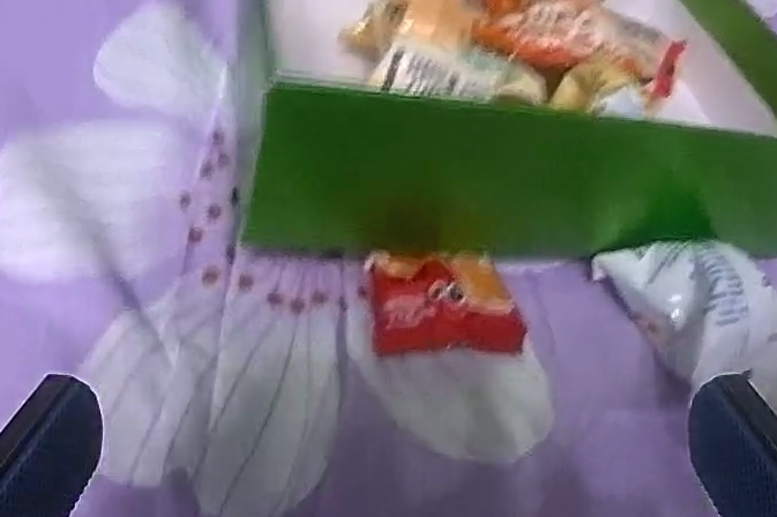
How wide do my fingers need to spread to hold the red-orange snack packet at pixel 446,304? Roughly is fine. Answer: Around 3cm
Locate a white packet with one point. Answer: 711,297
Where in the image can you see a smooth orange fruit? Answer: Not found
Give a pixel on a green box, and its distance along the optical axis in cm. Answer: 521,194, 24cm
